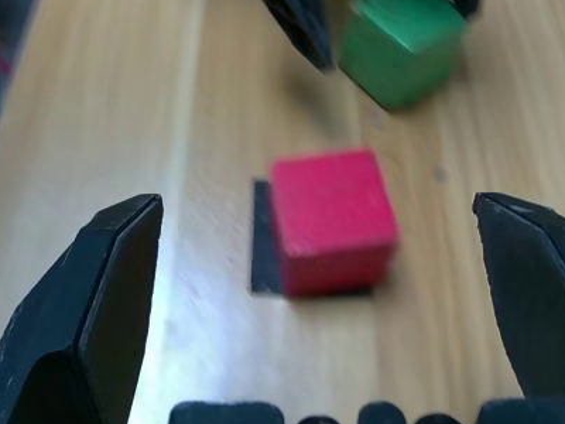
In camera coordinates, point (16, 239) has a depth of 9.1 inches.
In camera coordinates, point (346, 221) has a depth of 7.8 inches.
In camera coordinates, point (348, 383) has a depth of 8.1 inches.
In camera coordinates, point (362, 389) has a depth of 8.1 inches.
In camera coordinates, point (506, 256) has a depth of 4.2 inches.
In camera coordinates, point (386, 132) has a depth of 10.5 inches.
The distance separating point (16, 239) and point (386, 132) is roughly 6.8 inches.
